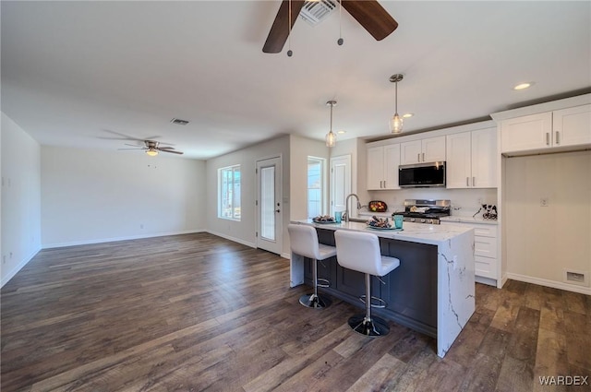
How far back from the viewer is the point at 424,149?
437cm

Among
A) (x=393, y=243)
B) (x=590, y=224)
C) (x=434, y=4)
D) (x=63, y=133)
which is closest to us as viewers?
(x=434, y=4)

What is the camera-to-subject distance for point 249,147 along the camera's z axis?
5.91 meters

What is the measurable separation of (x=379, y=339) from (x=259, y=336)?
3.64ft

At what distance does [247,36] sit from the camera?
1.84m

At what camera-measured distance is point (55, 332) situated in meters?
2.33

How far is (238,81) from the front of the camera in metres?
2.56

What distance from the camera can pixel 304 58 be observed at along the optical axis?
2.13 metres

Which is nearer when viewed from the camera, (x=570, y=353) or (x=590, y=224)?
(x=570, y=353)

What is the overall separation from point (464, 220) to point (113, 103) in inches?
208

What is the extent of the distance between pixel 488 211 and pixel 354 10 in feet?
13.1

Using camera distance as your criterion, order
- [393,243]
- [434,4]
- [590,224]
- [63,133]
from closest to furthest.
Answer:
[434,4], [393,243], [590,224], [63,133]

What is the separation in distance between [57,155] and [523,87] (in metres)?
9.12

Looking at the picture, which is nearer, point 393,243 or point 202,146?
point 393,243

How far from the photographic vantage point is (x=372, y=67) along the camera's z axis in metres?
2.29

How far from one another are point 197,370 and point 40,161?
6.96 m

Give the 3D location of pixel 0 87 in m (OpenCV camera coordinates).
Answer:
(-3.26, -1.21, 2.64)

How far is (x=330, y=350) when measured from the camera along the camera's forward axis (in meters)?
2.05

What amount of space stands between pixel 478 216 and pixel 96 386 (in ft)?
16.8

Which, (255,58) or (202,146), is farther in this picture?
(202,146)

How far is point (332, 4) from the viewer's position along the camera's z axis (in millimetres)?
1476

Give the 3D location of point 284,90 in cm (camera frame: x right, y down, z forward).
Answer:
(-12, -123, 279)

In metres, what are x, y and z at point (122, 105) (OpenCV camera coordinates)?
(-2.34, -1.22, 3.23)
